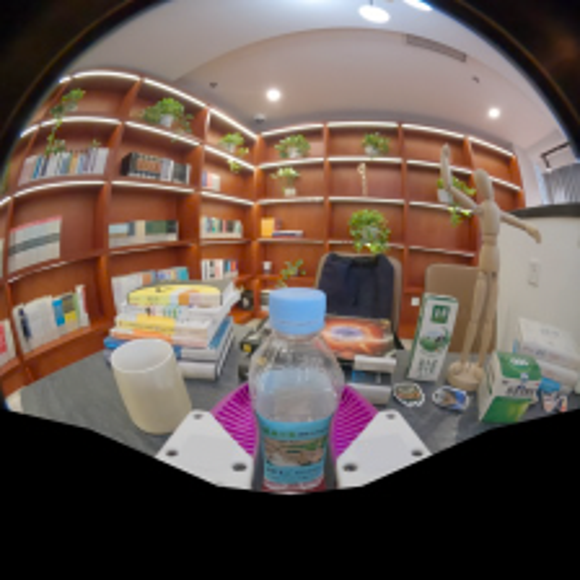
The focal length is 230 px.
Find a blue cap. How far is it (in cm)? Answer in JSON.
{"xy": [293, 312], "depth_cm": 10.5}
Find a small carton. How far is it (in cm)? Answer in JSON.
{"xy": [438, 314], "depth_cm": 26.2}
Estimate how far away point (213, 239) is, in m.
1.978
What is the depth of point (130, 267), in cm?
132.0
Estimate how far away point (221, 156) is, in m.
1.810
